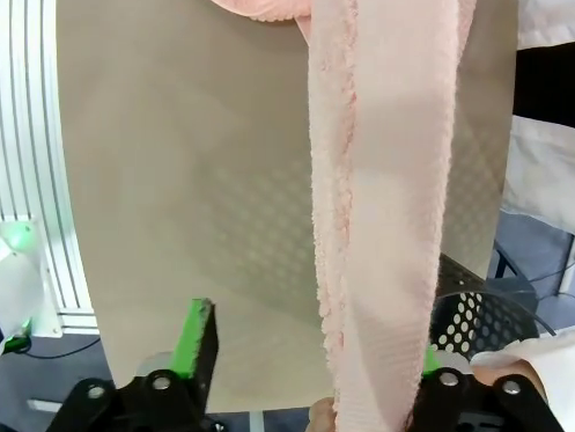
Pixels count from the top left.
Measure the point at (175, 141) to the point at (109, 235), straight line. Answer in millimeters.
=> Best guess: 154 mm.
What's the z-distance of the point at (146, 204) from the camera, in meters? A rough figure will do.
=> Looks like 0.51 m.
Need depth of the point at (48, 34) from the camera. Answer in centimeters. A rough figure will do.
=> That's 53 cm.
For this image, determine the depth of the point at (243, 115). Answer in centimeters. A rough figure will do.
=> Close to 48 cm.
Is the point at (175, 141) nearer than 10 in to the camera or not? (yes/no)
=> no
